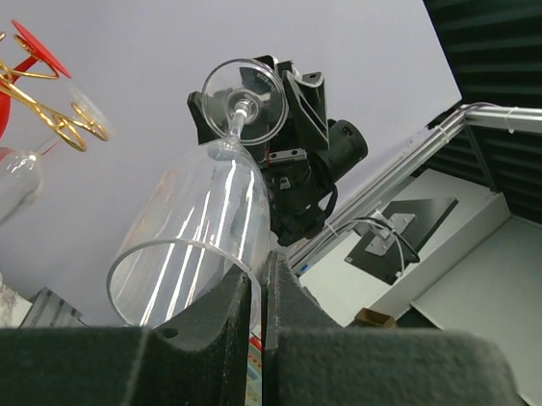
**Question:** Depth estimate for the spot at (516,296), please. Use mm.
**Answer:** 3044 mm

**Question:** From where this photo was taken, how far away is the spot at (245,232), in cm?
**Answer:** 14.5 cm

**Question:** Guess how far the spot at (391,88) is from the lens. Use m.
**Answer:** 0.786 m

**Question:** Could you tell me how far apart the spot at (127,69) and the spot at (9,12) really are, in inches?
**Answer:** 7.2 in

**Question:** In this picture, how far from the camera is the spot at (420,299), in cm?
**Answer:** 352.3 cm

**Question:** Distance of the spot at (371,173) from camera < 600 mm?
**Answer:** no

